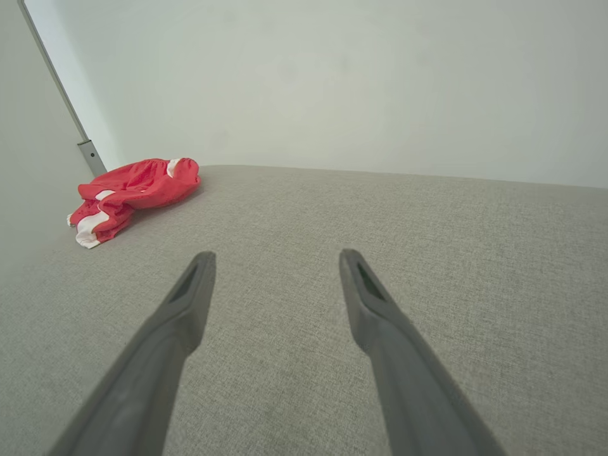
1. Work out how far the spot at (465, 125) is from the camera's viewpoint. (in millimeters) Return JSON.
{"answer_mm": 499}
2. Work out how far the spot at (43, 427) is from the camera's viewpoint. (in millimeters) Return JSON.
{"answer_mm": 172}
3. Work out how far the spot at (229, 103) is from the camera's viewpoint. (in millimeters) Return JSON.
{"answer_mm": 713}
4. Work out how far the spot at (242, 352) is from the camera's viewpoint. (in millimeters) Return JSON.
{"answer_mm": 187}
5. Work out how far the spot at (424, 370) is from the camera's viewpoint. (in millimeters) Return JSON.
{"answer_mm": 64}
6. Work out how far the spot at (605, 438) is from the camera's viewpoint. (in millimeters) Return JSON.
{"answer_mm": 119}
